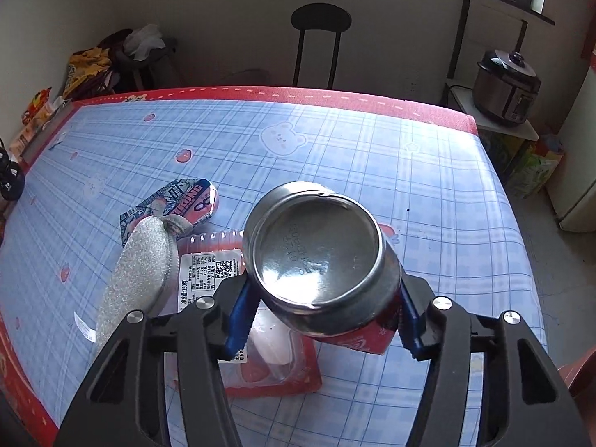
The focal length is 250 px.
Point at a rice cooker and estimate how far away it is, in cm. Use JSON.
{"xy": [507, 89], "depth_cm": 68.5}
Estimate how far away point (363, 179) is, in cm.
26.6
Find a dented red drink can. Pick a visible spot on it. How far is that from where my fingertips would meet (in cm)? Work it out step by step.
Where the fingertips would meet: pixel (324, 259), depth ≈ 12.9 cm
Dented red drink can: pixel (316, 249), depth ≈ 9.3 cm
Forward = object depth - fingertip depth = 9.3 - 12.9 = -3.6 cm
Right of the fingertips ≈ -0.3 cm
Down from the fingertips ≈ -1.4 cm
Straight-line distance = √(forward² + right² + down²) = √((-3.6)² + (-0.3)² + (-1.4)²) = 3.9 cm
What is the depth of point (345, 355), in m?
0.160
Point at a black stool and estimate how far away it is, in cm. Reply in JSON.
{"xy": [319, 23], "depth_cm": 79.9}
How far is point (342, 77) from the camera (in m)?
1.160
